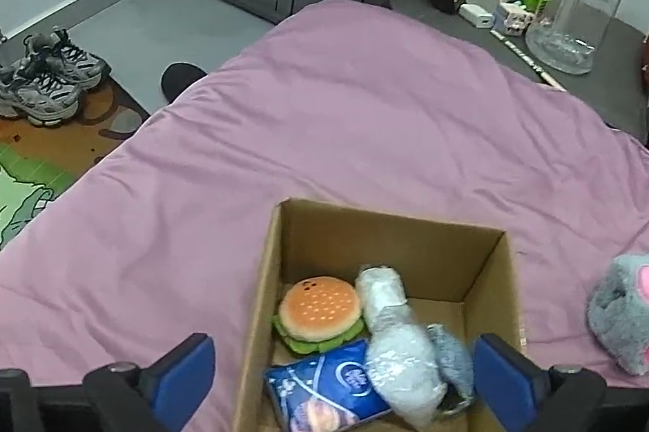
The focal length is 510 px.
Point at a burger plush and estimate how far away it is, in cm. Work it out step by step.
Pixel: (318, 315)
Edges: (302, 281), (334, 347)
Span in pixels = √((334 − 302)² + (347 − 281)²) = 73 px
Real span ≈ 5.1 cm
Depth = focal length × real span ÷ span in pixels = 510 × 5.1 ÷ 73 = 35.6 cm
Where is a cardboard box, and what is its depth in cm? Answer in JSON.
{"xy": [456, 271], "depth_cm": 35.8}
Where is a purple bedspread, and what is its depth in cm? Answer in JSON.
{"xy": [353, 103], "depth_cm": 51.3}
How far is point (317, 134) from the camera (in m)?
0.482
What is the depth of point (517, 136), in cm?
52.9
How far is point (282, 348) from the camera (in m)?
0.343
